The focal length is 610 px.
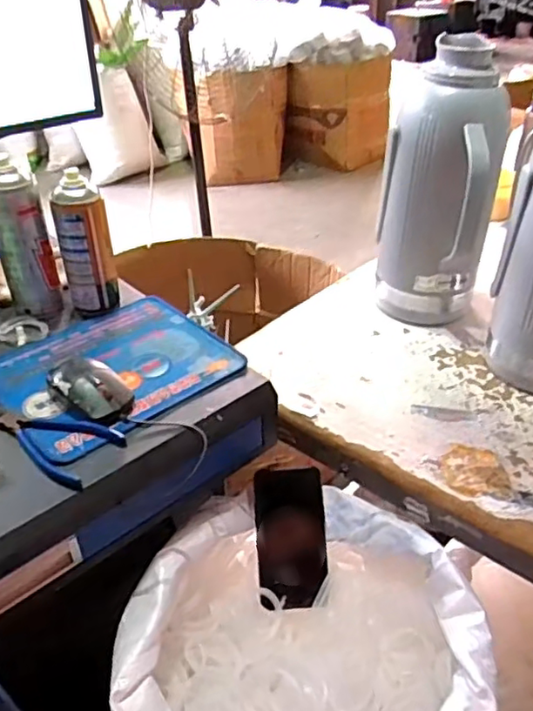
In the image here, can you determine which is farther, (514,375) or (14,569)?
(514,375)

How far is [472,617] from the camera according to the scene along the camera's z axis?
0.612 metres

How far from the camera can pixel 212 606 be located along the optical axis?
72.6cm

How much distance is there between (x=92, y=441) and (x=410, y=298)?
0.540 meters

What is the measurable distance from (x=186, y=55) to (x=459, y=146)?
1.313 metres

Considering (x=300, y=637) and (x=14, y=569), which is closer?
(x=14, y=569)

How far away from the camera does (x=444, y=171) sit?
2.651ft

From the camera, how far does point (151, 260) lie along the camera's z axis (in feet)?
4.936

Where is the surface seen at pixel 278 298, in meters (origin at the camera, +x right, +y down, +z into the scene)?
(0.032, -0.151, 1.645)

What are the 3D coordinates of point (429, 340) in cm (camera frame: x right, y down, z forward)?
(24.7, -2.2, 92.3)

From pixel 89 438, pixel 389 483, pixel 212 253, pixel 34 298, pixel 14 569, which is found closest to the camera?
pixel 14 569

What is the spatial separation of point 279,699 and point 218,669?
0.251 feet

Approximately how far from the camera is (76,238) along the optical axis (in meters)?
0.770

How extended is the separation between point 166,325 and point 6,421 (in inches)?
9.79

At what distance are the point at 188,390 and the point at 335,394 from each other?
21.4 centimetres

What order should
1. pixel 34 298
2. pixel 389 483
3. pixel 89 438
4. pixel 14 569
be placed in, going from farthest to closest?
pixel 34 298 → pixel 389 483 → pixel 89 438 → pixel 14 569

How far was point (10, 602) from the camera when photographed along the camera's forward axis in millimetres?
567

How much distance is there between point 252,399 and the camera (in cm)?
71.3

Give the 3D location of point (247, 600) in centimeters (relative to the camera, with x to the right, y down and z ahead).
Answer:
(-2.2, 29.0, 72.0)

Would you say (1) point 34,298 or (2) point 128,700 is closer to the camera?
(2) point 128,700

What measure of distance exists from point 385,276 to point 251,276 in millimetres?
722

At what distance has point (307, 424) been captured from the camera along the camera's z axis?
30.00 inches

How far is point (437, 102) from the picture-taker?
0.808 metres
